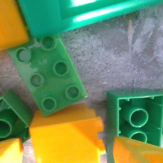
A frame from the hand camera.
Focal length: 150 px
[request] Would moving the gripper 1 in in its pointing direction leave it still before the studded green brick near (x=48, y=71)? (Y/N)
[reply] N
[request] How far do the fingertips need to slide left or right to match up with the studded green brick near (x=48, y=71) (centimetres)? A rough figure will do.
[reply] 1 cm left
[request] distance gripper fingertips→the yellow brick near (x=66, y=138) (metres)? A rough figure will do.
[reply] 0.01 m
